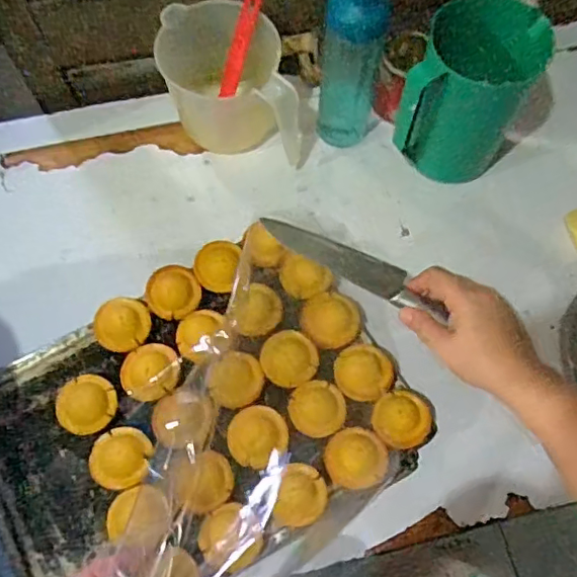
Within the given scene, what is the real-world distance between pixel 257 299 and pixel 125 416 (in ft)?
0.64

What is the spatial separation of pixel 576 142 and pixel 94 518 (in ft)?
2.55

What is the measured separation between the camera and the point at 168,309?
67.0 cm

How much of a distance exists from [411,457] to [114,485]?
318 millimetres

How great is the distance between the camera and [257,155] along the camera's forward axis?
30.98 inches

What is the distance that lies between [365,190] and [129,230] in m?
0.32

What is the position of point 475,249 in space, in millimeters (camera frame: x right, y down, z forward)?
(244, -51, 749)

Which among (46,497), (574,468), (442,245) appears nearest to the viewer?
(574,468)

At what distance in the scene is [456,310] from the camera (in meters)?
0.51

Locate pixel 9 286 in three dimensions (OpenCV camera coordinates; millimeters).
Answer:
(-346, -2, 712)

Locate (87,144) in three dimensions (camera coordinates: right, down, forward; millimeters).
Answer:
(-281, -202, 803)

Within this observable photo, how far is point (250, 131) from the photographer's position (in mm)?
774

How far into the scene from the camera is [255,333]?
0.66 m

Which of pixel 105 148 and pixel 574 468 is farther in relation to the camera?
pixel 105 148

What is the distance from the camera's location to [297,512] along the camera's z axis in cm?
58.3

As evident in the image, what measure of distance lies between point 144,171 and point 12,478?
1.351 feet

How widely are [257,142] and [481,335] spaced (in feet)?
1.42

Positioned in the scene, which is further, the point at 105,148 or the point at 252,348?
the point at 105,148

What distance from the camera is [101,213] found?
764mm

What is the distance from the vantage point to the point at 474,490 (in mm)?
638

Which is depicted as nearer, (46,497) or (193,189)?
(46,497)

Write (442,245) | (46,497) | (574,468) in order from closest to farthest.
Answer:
1. (574,468)
2. (46,497)
3. (442,245)

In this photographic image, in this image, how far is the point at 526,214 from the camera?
774mm
